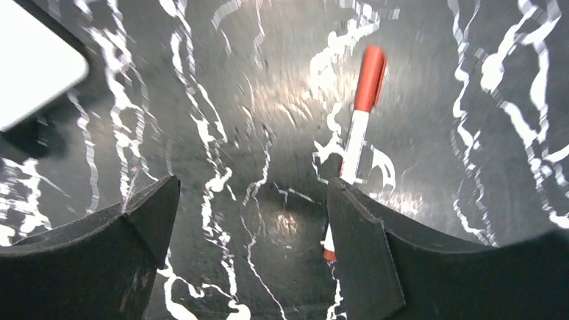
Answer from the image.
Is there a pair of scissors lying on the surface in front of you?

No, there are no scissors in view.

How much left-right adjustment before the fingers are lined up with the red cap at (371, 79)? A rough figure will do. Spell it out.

right: eight centimetres

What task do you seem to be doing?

Picking up a marker

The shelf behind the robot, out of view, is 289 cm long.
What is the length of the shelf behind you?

289 cm

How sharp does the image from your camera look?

The image is somewhat soft, with the gripper fingers and the corners looking blurry.

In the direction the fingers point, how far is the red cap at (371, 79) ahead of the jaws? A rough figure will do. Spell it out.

nine centimetres

